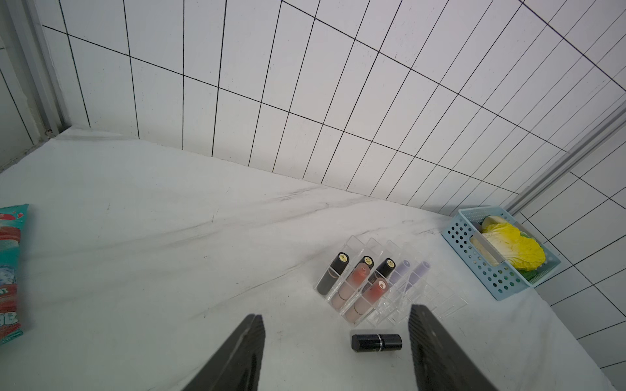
[INFO] distance from camera to the spot at column 332, row 234: 45 cm
[INFO] depth reading for the table at pixel column 169, row 236: 31 cm
[INFO] the spot at column 356, row 76 distance to camera: 44 cm
[INFO] farther item, the spot at column 68, row 315 vs the spot at column 502, row 309: The spot at column 502, row 309
[INFO] nearest to cam (the spot at column 190, row 67|the spot at column 439, row 350): The spot at column 439, row 350
[INFO] depth at the organizer at pixel column 440, row 301: 44 cm
